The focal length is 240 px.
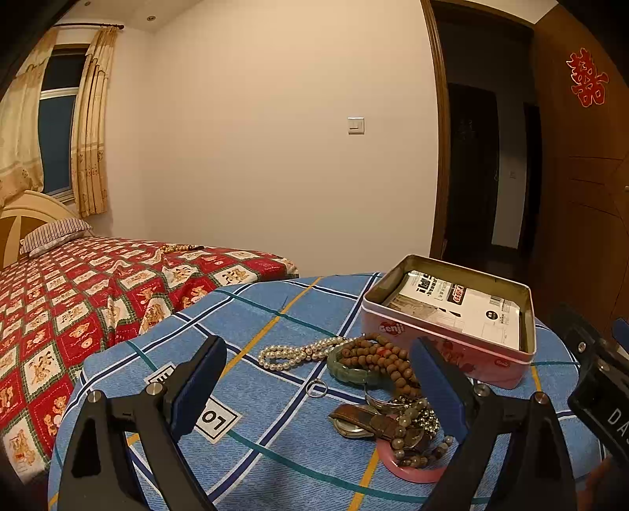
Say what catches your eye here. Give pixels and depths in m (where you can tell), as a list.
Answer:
- green jade bangle (351, 372)
- small silver ring (316, 388)
- wristwatch (363, 423): 0.146 m
- pearl necklace (298, 350)
- blue plaid cloth (274, 444): 0.142 m
- red patterned cover (79, 298)

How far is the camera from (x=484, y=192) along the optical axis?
7.265ft

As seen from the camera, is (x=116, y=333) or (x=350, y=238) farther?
(x=350, y=238)

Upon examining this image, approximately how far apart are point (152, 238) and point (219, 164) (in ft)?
3.527

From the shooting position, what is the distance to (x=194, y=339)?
236 mm

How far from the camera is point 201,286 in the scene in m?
0.388

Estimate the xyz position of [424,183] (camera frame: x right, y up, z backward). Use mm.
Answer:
(553, 450, -1101)

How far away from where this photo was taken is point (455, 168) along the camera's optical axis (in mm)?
2235

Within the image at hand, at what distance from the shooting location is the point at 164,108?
1.338 m

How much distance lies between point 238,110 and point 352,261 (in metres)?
1.193

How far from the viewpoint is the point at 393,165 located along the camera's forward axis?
3.669 ft

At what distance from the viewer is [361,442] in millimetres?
144

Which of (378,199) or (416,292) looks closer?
(416,292)

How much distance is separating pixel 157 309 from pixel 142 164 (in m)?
2.113

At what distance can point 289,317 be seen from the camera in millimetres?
287

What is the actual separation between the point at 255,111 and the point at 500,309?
1524 mm

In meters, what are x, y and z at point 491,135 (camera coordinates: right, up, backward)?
(2.009, 1.569, -1.918)

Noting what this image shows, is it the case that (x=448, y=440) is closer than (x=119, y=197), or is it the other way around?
(x=448, y=440)
